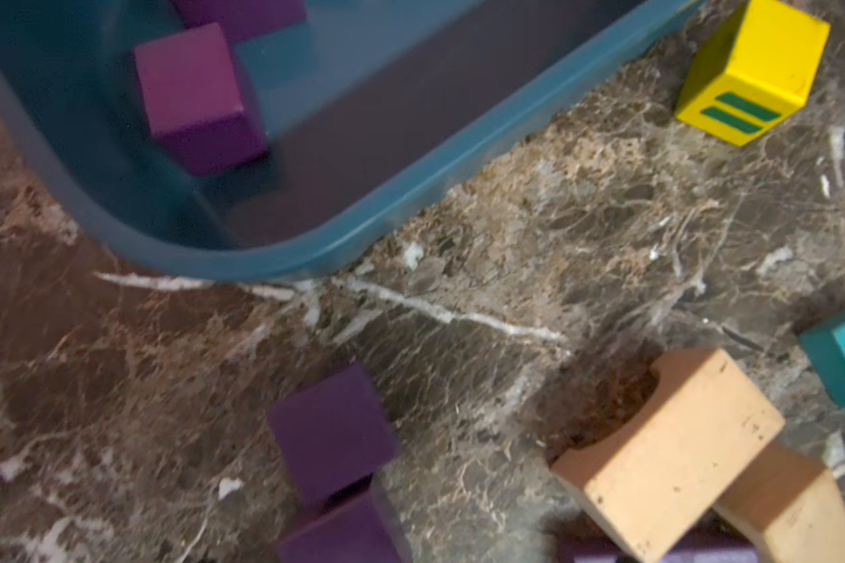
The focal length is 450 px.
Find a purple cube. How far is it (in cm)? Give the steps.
Position in the image: (329, 426)
Edge pixels: (285, 462), (383, 411)
Span in the image = √((383 - 285)² + (462 - 411)²) = 110 px
Physical span ≈ 3.1 cm
Depth = focal length × physical span / span in the image = 450 × 3.1 / 110 = 12.7 cm
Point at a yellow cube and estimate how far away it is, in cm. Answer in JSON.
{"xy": [750, 80], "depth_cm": 14.5}
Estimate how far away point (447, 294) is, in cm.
16.4
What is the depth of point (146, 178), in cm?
14.7
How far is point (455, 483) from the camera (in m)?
0.158
